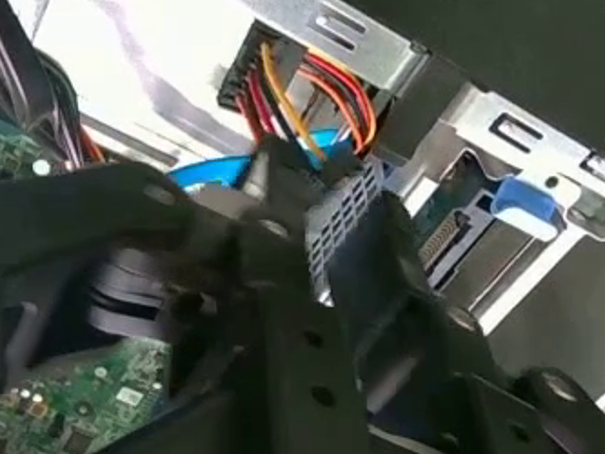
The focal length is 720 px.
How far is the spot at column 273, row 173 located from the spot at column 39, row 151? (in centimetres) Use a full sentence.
The distance of the spot at column 273, row 173 from the spot at column 39, row 151 is about 21.8 cm.
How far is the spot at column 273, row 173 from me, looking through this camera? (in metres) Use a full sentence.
From the viewpoint of this photo, the spot at column 273, row 173 is 0.144 m away.
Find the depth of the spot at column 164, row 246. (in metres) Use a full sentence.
The spot at column 164, row 246 has a depth from the camera of 0.103 m.
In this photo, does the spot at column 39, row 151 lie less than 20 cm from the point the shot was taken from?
No.
